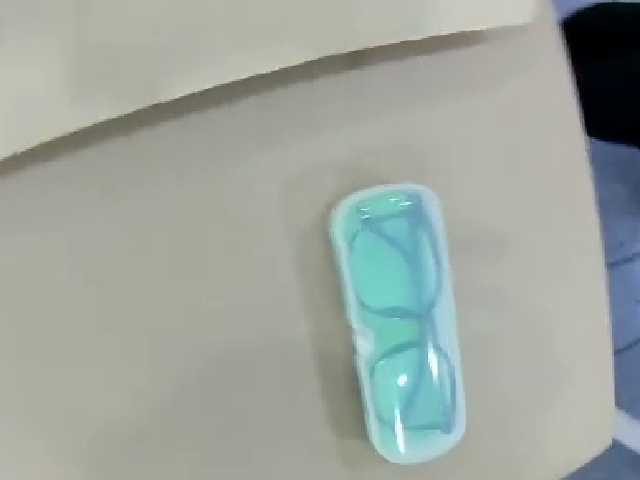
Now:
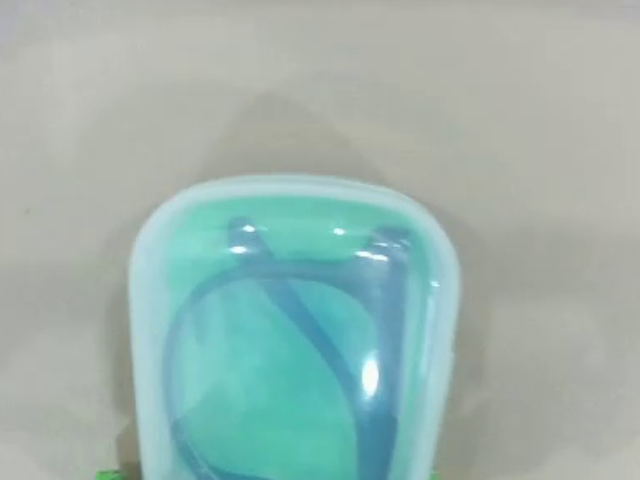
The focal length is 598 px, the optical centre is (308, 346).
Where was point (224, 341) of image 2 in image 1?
[364, 253]
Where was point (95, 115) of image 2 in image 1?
[280, 182]
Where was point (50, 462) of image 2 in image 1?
[274, 354]
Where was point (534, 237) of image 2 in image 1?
[445, 190]
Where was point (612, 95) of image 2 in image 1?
[459, 129]
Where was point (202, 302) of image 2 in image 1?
[354, 240]
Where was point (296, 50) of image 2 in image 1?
[351, 143]
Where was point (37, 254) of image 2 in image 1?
[262, 248]
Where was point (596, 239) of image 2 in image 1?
[467, 184]
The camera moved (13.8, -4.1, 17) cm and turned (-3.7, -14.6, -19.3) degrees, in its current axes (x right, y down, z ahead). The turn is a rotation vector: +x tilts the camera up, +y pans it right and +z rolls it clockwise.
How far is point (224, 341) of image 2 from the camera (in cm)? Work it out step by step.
Match in image 1: (364, 253)
Lens distortion: small
Without the rotation = (364, 253) rotated by (3.7, 14.6, 19.3) degrees = (561, 259)
Parallax in x = 561 - 224 = 337 px
Pixels from centre = 561 - 308 = 253 px
Depth = (focal length * move right - pixels from centre * move ahead) / parallax = (598 * 13.8 - 253 * 17) / 337 = (8252.4 - 4301) / 337 = 3951.4 / 337 = 11.7 cm
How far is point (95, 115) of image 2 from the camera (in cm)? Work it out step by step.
Match in image 1: (280, 182)
Lens distortion: too large to triangulate
Depth: about 11.8 cm
